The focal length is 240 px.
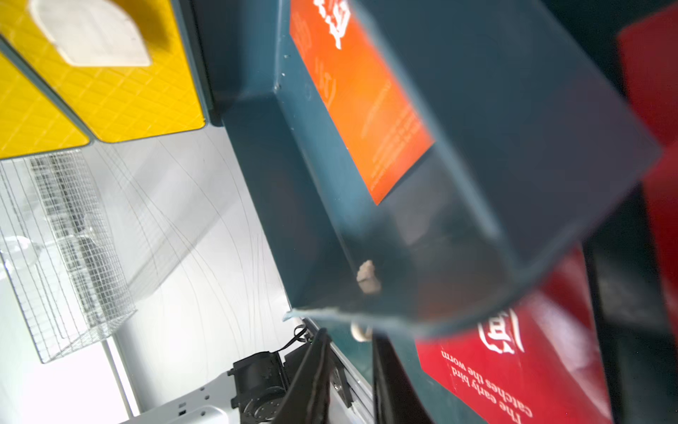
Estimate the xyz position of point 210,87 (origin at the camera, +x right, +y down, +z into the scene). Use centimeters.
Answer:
(-10.3, -8.7, 18.3)

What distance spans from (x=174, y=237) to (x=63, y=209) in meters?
0.210

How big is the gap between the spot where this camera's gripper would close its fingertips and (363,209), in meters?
0.083

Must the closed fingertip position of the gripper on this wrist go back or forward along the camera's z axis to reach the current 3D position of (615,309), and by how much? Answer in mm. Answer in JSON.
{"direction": "back", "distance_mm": 30}

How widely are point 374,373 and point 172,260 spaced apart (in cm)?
70.5

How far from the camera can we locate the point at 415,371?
162mm

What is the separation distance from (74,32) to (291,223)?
0.150 m

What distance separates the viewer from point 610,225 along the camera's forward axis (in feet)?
0.200

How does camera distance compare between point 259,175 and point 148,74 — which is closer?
point 148,74

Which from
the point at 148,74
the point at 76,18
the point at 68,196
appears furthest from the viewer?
the point at 68,196

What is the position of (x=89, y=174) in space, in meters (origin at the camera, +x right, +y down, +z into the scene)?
(-0.590, -0.073, 0.551)

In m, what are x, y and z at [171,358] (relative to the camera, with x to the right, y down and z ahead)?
(-0.443, 0.359, 0.611)

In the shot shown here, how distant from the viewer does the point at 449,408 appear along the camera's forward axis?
140 millimetres

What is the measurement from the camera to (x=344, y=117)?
0.462 feet

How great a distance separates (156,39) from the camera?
130 millimetres

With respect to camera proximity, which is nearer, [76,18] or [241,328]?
[76,18]

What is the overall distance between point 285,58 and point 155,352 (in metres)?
0.742

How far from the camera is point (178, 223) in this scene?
2.046 feet

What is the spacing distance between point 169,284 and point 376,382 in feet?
2.351

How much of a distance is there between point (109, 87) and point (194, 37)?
60mm

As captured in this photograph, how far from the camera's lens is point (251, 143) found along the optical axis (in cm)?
20.4

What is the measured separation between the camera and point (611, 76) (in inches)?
2.13

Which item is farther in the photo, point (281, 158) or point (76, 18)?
point (281, 158)

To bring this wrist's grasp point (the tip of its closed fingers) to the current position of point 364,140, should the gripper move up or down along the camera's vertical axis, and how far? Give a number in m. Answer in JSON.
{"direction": "up", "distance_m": 0.085}

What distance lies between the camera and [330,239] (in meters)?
0.209

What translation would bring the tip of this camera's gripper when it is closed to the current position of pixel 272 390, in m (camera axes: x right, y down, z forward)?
(-0.107, 0.204, 0.260)

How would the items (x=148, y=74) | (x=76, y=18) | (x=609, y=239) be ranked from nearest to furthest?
(x=609, y=239) < (x=76, y=18) < (x=148, y=74)
